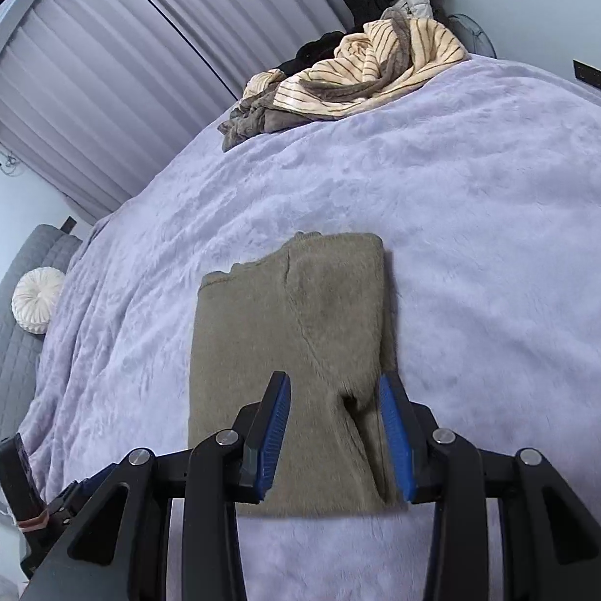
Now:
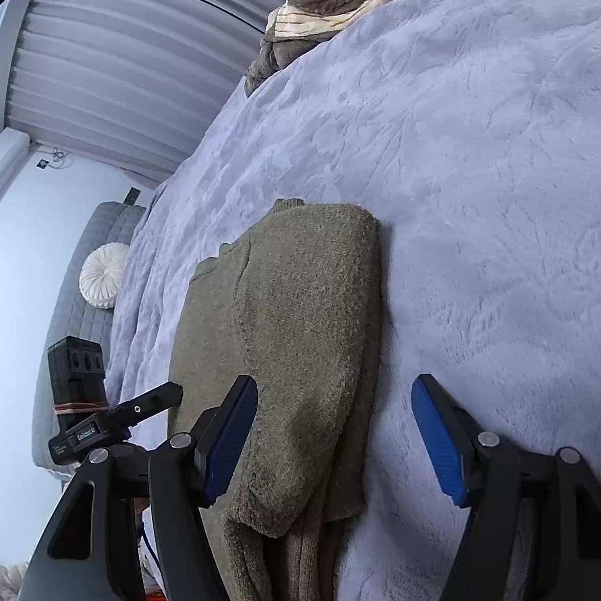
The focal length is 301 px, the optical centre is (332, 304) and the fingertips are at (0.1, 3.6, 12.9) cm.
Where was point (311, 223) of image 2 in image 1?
[344, 242]
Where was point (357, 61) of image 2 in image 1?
[357, 147]
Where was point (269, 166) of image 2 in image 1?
[286, 209]
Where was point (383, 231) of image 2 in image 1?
[387, 254]
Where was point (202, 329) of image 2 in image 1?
[231, 326]
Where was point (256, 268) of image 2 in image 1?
[303, 267]
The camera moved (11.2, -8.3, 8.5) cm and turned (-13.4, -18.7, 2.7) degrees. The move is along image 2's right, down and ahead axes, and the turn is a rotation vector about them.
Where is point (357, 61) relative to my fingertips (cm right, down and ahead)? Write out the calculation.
Same point in image 1: (357, 147)
Lens distortion: noticeable, but triangulation still works here
Corrected for the turn = (357, 147) rotated by (13.4, 18.7, -2.7) degrees = (466, 17)
Shift in x = 466 - 357 = 109 px
Pixels from centre = 466 - 332 = 134 px
Depth = (focal length · move right - pixels from centre · move ahead) / shift = (301 · 11.2 - 134 · 8.5) / 109 = (3371.2 - 1139) / 109 = 2232.2 / 109 = 20.5 cm
Right of the camera ≈ 2.3 cm
Down from the camera ≈ -21.9 cm
From the fingertips = (right, down, depth) - fingertips = (2.3, -21.9, 20.5) - (0.1, 3.6, 12.9) = (2.2, -25.5, 7.6) cm
Between the fingers? no
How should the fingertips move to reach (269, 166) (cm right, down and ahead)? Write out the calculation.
Same point in image 1: (286, 209)
Lens distortion: noticeable, but triangulation still works here
Corrected for the turn = (286, 209) rotated by (13.4, 18.7, -2.7) degrees = (379, 123)
Shift in x = 379 - 269 = 110 px
Pixels from centre = 379 - 332 = 47 px
Depth = (focal length · move right - pixels from centre · move ahead) / shift = (301 · 11.2 - 47 · 8.5) / 110 = (3371.2 - 399.5) / 110 = 2971.7 / 110 = 27.0 cm
Right of the camera ≈ -6.2 cm
Down from the camera ≈ -13.6 cm
From the fingertips = (right, down, depth) - fingertips = (-6.2, -13.6, 27.0) - (0.1, 3.6, 12.9) = (-6.3, -17.2, 14.1) cm
Between the fingers? no
